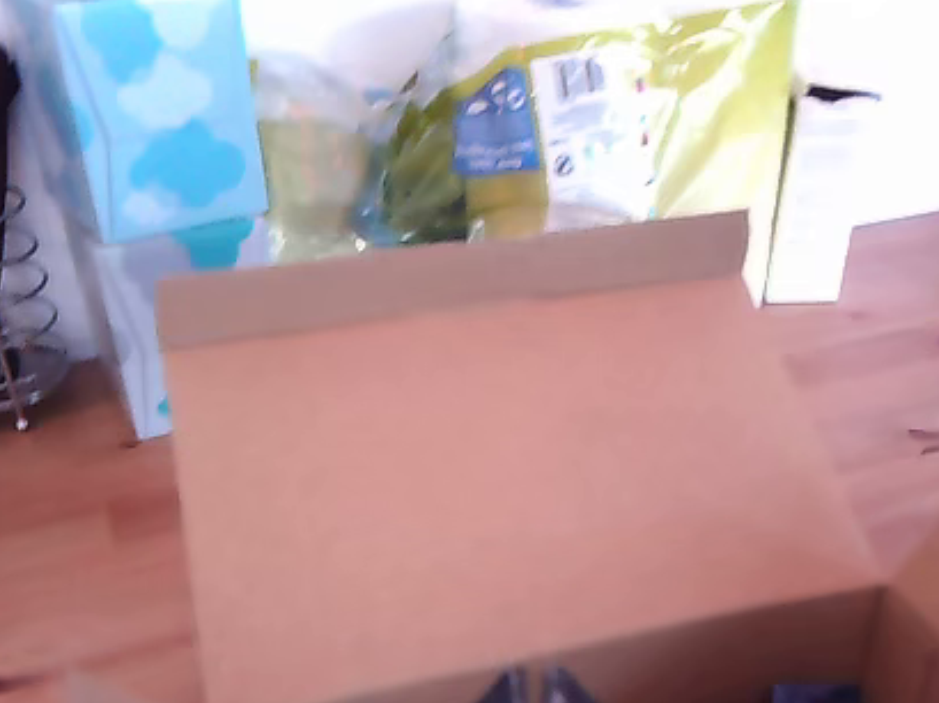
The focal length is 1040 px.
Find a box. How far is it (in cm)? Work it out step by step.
Pixel: (134, 74)
Endpoints: (35, 114), (249, 84)
Size in pixels = √((249 - 35)² + (114 - 84)²) = 216 px
Actual size ≈ 11.9 cm
Depth = focal length × actual size / size in pixels = 1040 × 11.9 / 216 = 57.3 cm
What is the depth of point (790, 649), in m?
0.371
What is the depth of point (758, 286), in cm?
77.0
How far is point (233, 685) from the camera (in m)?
0.315
